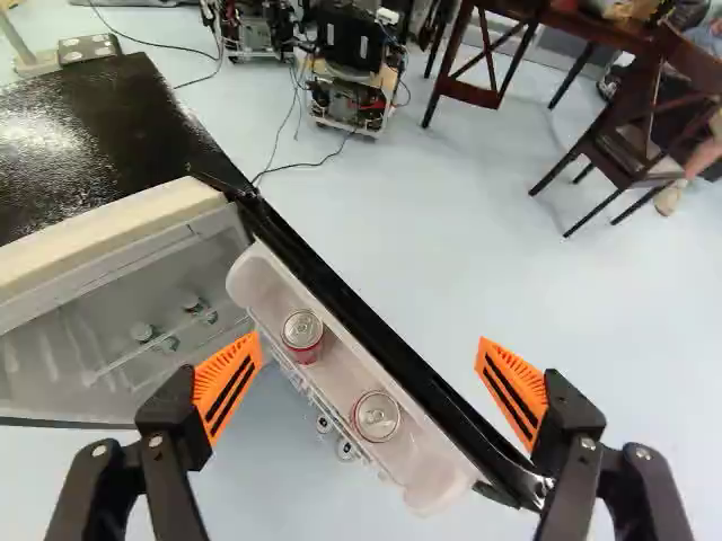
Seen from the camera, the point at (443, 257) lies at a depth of 139.1 cm.
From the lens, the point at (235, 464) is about 84.2 cm away.
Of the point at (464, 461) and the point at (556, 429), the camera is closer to the point at (556, 429).
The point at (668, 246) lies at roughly 175.0 cm from the camera.
